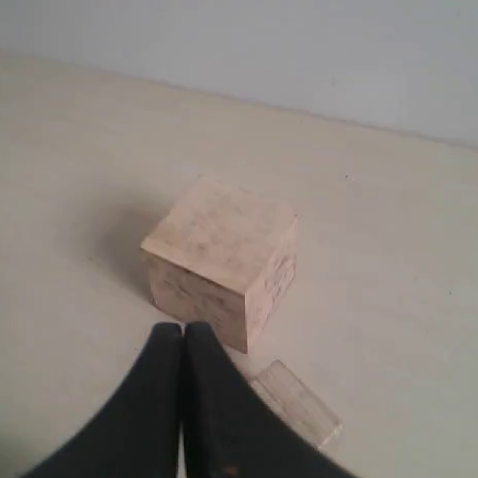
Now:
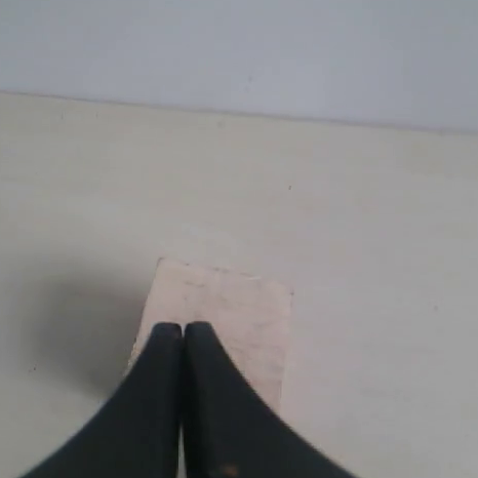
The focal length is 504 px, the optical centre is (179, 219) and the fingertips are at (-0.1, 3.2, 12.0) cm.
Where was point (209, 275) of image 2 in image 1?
[234, 191]
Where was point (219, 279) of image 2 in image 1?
[240, 195]
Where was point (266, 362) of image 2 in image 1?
[253, 252]
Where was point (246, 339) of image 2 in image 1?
[245, 235]
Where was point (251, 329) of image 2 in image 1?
[252, 230]
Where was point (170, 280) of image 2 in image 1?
[202, 189]
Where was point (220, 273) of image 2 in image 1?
[242, 192]
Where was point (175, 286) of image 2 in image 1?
[204, 193]
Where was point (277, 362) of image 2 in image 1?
[263, 255]
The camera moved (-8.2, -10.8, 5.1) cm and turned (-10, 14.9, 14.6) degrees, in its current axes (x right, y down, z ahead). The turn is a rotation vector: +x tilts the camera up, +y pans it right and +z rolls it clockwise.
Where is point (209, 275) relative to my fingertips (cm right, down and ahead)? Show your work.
Same point in image 1: (234, 191)
Lens distortion: small
Without the rotation = (234, 191) rotated by (10, -14.9, -14.6) degrees = (82, 104)
Disparity in y = 104 - 275 = -171 px
Pixels from centre = 104 - 219 = -115 px
Depth = (focal length * move down - pixels from centre * move ahead) / disparity = (504 * (-10.8) - (-115) * 5.1) / (-171) = (-5443.2 - (-586.5)) / (-171) = -4856.7 / (-171) = 28.4 cm
Right of the camera = (x - centre x) * depth / focal length = (209 - 179) * 28.4 / 504 = 1.7 cm
Down from the camera = (y - centre y) * depth / focal length = (275 - 219) * 28.4 / 504 = 3.2 cm
From the fingertips = (right, down, depth) - fingertips = (1.7, 3.2, 28.4) - (-0.1, 3.2, 12.0) = (1.8, 0.0, 16.4) cm
Between the fingers? no
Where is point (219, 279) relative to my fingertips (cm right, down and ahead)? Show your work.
Same point in image 1: (240, 195)
Lens distortion: small
Without the rotation = (240, 195) rotated by (10, -14.9, -14.6) degrees = (89, 107)
Disparity in y = 107 - 279 = -172 px
Pixels from centre = 107 - 219 = -112 px
Depth = (focal length * move down - pixels from centre * move ahead) / disparity = (504 * (-10.8) - (-112) * 5.1) / (-172) = (-5443.2 - (-571.2)) / (-172) = -4872 / (-172) = 28.3 cm
Right of the camera = (x - centre x) * depth / focal length = (219 - 179) * 28.3 / 504 = 2.2 cm
Down from the camera = (y - centre y) * depth / focal length = (279 - 219) * 28.3 / 504 = 3.4 cm
From the fingertips = (right, down, depth) - fingertips = (2.2, 3.4, 28.3) - (-0.1, 3.2, 12.0) = (2.3, 0.2, 16.3) cm
Between the fingers? no
